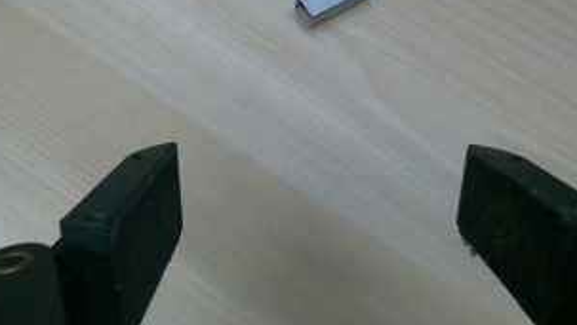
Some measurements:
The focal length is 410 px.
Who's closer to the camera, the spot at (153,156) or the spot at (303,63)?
The spot at (153,156).
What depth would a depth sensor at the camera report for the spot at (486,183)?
9.1 centimetres.
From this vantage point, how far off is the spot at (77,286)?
6.5 centimetres.
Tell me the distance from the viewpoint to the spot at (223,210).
16.1 centimetres.
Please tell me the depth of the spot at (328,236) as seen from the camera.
16.1 centimetres.
